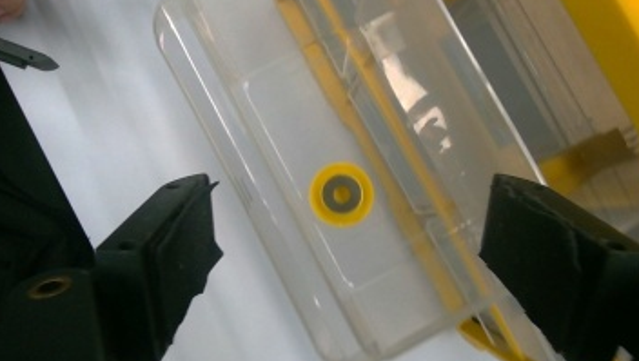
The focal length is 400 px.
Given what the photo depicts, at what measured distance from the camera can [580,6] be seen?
104mm

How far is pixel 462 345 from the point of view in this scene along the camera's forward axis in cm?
39.8

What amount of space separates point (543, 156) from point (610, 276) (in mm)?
154

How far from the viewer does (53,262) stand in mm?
428

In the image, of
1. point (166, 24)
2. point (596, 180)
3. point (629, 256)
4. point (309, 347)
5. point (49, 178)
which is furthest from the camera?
point (49, 178)

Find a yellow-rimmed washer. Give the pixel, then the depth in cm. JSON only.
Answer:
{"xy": [342, 195], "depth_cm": 40.0}

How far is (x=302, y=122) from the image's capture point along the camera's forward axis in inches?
15.94

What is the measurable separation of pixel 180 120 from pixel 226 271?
0.158 metres

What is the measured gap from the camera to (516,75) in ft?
0.659

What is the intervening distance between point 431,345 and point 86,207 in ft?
1.214

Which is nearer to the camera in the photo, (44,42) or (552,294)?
(552,294)

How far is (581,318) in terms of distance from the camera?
0.232 feet

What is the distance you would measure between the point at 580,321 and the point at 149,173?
0.387 metres

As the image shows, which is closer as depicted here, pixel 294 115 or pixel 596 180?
pixel 596 180

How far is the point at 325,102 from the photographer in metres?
0.406

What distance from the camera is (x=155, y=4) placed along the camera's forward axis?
1.324 ft

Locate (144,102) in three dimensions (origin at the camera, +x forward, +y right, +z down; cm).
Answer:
(39.5, -17.6, -7.8)

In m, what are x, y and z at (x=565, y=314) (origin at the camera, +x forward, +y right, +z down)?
(0.074, 0.046, 0.025)

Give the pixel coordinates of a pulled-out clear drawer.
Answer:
[296, 153]
